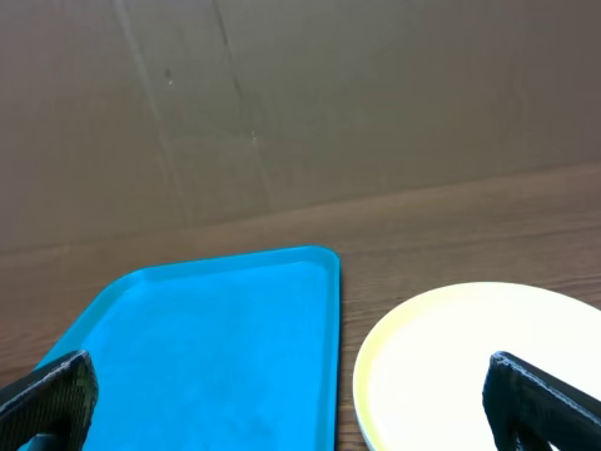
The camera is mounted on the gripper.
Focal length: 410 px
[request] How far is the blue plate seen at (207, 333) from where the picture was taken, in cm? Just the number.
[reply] 40.6
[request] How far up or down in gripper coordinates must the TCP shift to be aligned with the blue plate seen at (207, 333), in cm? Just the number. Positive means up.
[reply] -19.7
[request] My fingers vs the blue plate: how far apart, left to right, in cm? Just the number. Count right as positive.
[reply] -8.3
